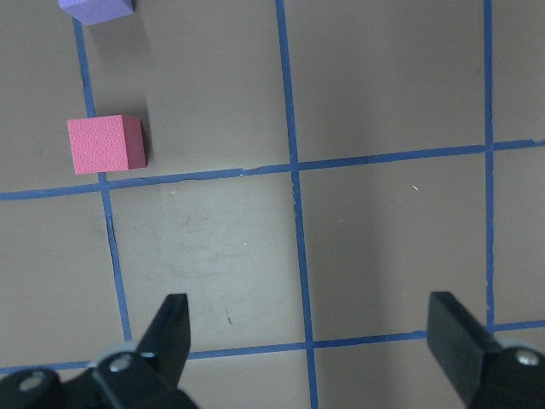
Query: To point the jaws dead-on at the purple block @ (89, 16), how much should they move horizontally and vertically in the gripper's own frame in mm?
Result: left by 232 and up by 184
Query: To point the jaws dead-on at the pinkish-red block @ (106, 144), how much should they move horizontally and vertically in the gripper's own frame in mm?
Result: left by 204 and up by 44
Query: How far must you still advance to be level with the pinkish-red block @ (106, 144) in mm?
Result: 282
Query: Give the depth of the purple block @ (89, 16) relative to the camera. (Unit: mm)
Result: 446
